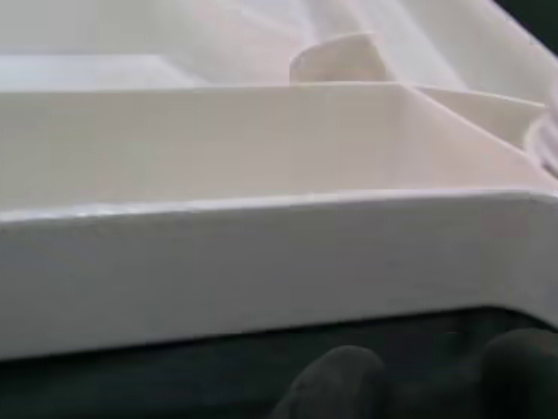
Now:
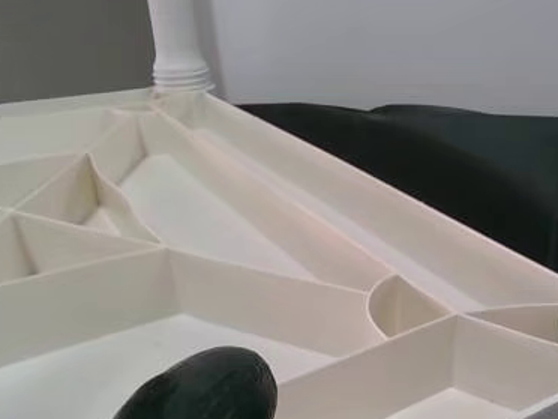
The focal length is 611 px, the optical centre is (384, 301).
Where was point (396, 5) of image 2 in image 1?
out of view
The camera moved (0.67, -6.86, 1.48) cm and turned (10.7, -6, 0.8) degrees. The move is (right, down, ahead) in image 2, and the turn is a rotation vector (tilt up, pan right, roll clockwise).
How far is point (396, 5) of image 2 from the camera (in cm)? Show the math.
Match in image 1: out of view, so can't triangulate
Depth ≈ 50.6 cm
